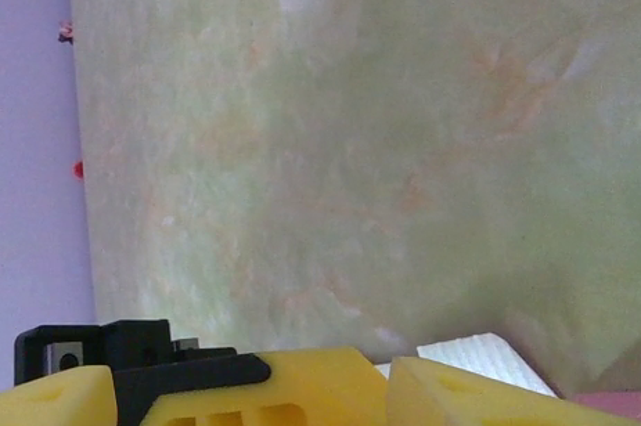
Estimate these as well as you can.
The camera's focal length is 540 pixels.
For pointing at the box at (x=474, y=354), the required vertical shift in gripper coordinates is down.
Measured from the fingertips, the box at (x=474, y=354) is 100 millimetres away.
